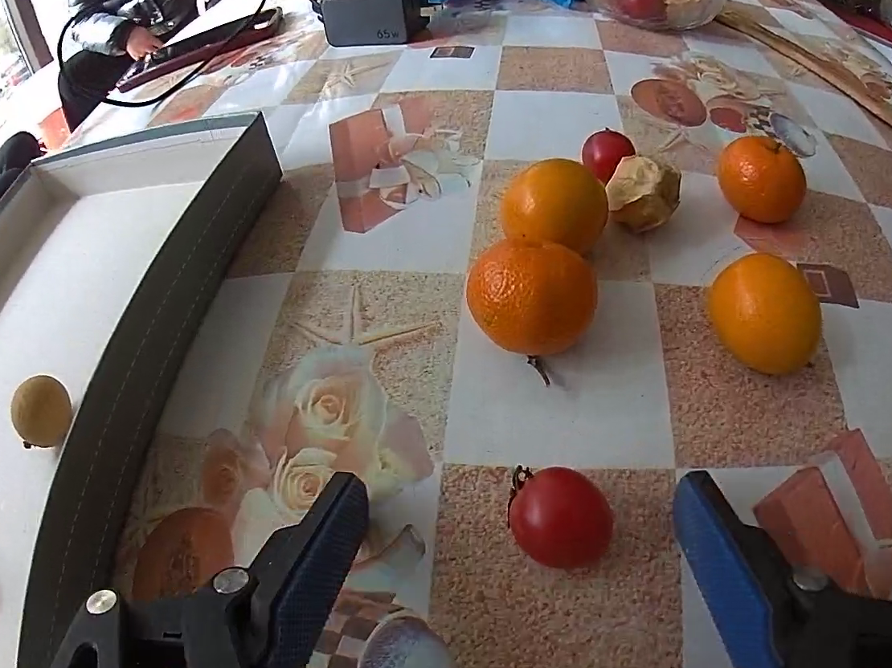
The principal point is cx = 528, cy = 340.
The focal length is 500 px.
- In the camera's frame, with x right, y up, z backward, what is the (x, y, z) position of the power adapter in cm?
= (-8.4, 21.6, -25.2)
